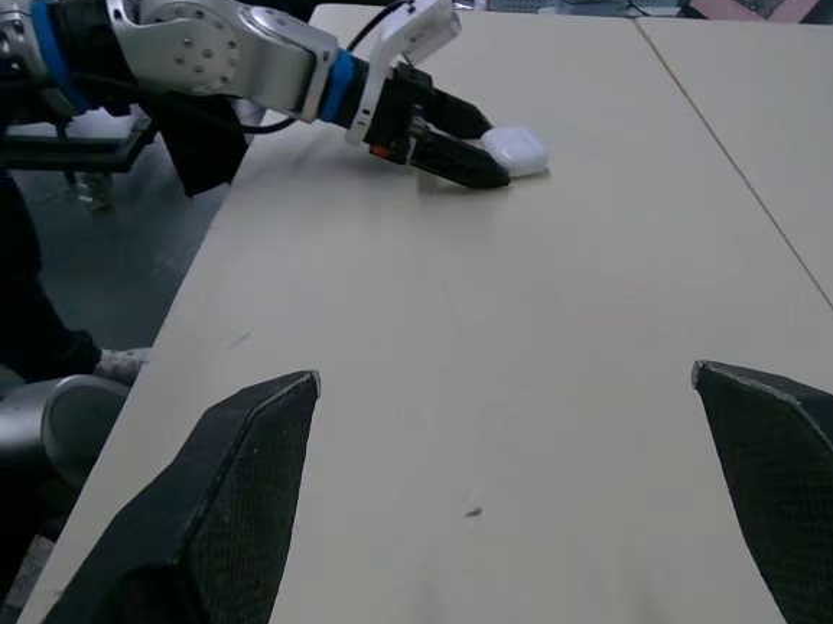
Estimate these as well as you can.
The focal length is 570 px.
- Would you mind estimating how wide the case at 517,149 is? Report lengths in metres.
- My estimate is 0.051m.
